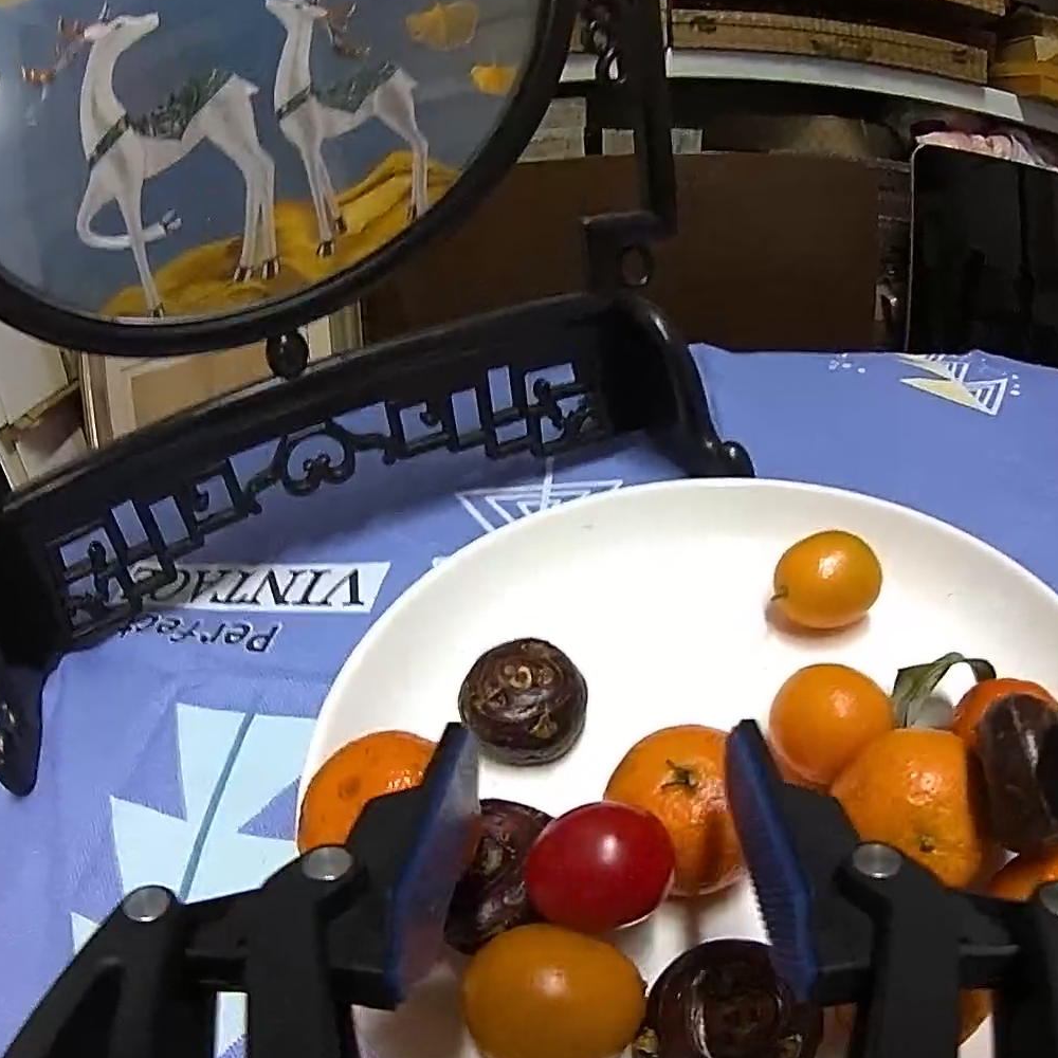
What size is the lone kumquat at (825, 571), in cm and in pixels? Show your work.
Actual span ≈ 3.7 cm
Opposite edges: (825, 531), (825, 635)
Apparent span = 635 - 531 = 104 px
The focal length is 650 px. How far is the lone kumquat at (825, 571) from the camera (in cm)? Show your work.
Distance from the camera = focal length × actual span / apparent span = 650 × 3.7 / 104 = 23.1 cm
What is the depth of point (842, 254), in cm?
88.9
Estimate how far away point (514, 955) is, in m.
0.113
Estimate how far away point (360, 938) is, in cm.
6.3
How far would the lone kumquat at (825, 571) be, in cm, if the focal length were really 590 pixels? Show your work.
Distance from the camera = focal length × actual span / apparent span = 590 × 3.7 / 104 = 21.0 cm
